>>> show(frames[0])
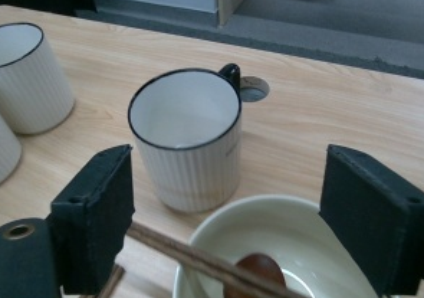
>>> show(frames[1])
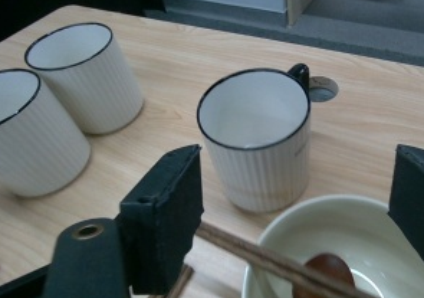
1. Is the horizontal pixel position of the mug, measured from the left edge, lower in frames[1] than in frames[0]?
No
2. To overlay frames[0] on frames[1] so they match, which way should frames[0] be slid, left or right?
Right
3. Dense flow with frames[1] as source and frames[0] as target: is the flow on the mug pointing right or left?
Left
